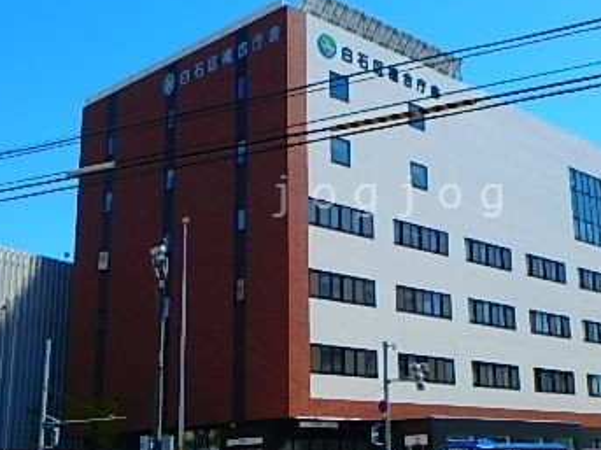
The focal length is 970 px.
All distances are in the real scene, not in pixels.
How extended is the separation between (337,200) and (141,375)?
49.2 ft

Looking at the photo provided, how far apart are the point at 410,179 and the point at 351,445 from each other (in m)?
15.4

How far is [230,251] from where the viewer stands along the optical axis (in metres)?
51.7

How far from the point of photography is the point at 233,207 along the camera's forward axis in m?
52.0

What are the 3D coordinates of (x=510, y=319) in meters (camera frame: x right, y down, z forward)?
(13.13, 5.93, 60.11)

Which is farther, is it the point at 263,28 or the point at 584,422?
the point at 584,422

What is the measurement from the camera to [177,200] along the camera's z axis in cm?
5579

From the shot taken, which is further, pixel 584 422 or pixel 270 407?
pixel 584 422

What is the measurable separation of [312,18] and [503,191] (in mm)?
18258

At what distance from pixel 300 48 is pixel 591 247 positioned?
30.2 metres

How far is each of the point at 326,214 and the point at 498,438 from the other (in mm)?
16153

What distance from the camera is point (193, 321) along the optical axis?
52661mm

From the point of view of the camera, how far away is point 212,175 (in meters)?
53.7

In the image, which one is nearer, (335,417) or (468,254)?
(335,417)

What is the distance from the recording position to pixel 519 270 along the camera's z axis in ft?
204

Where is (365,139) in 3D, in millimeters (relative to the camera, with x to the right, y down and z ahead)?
(3563, -4726, 53316)

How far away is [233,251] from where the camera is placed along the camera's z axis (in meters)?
51.5

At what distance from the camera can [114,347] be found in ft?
189

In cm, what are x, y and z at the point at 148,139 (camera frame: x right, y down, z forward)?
(-895, -509, 5845)

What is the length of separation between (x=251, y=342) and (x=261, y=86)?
13415mm

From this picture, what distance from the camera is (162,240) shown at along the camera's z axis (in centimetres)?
5581
